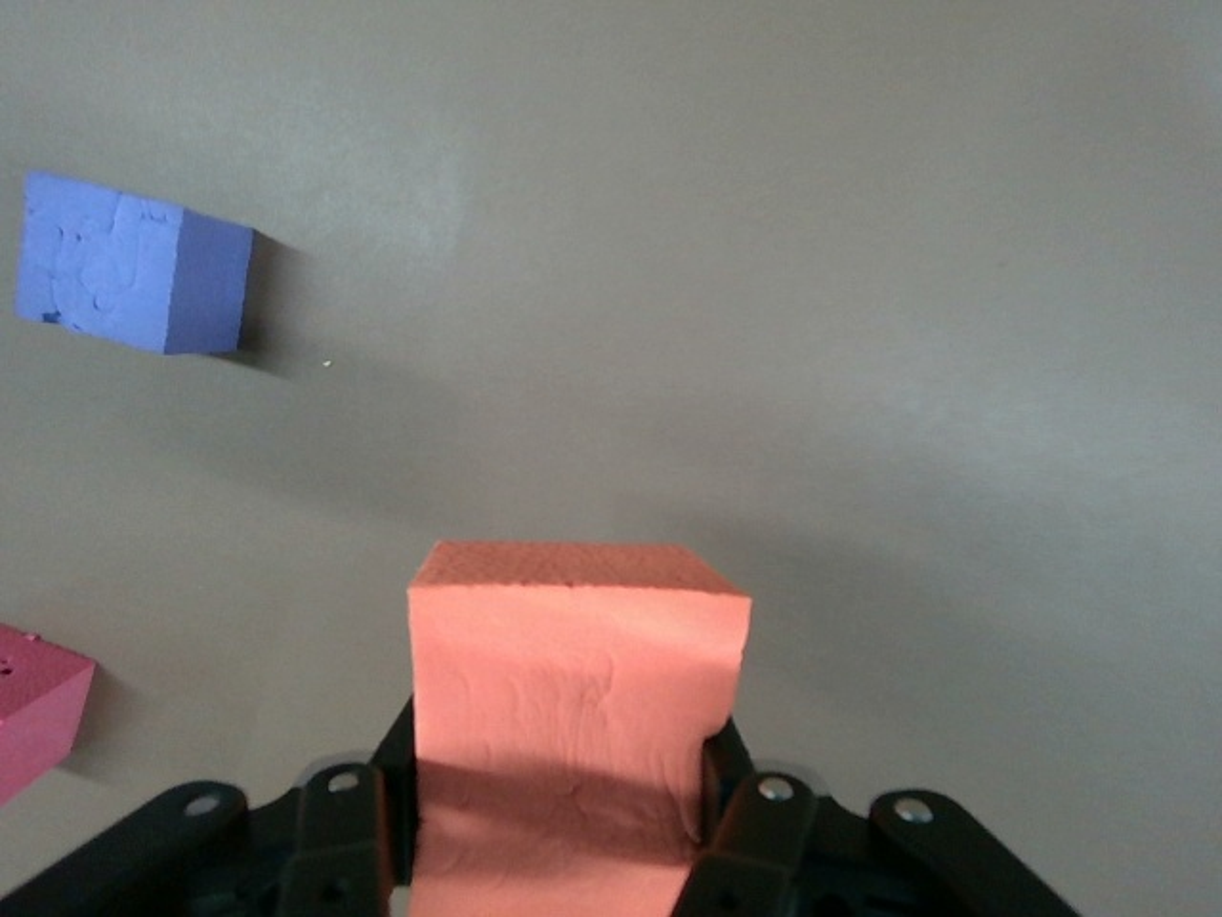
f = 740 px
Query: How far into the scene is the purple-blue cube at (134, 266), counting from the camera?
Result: 11.5 in.
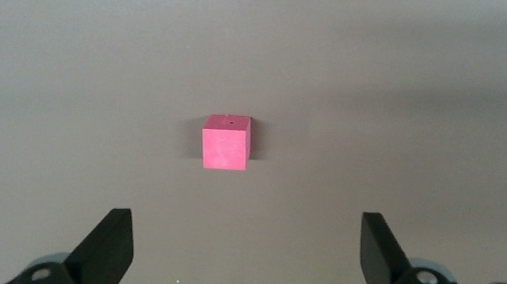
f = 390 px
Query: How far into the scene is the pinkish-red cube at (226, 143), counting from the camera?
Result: 20.9 in.
